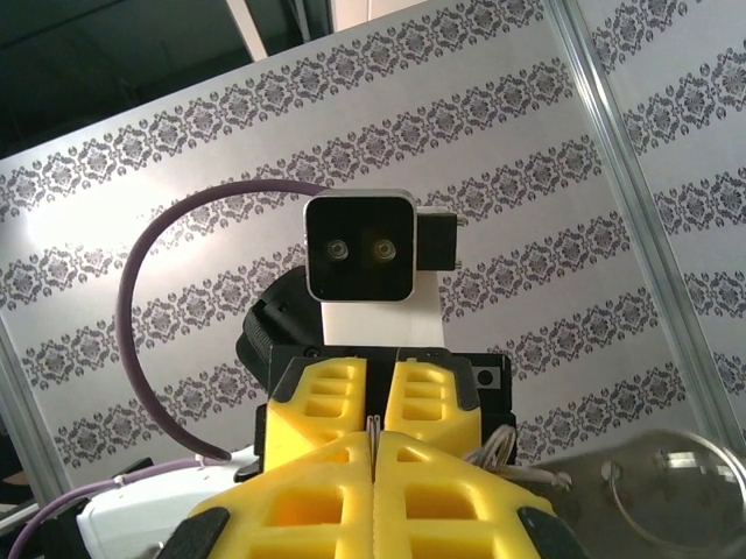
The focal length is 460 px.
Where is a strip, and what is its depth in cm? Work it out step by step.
Location: (304, 82)
Edge pixels: (257, 77), (273, 117)
Size in pixels = √((273 − 257)² + (117 − 77)²) = 43 px
Physical size ≈ 6.8 cm
Depth = focal length × physical size / size in pixels = 460 × 6.8 / 43 = 72.7 cm
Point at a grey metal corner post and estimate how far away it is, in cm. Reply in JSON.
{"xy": [705, 390], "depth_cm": 74.5}
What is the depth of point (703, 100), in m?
0.579
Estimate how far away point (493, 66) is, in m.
0.741
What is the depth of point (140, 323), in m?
0.723
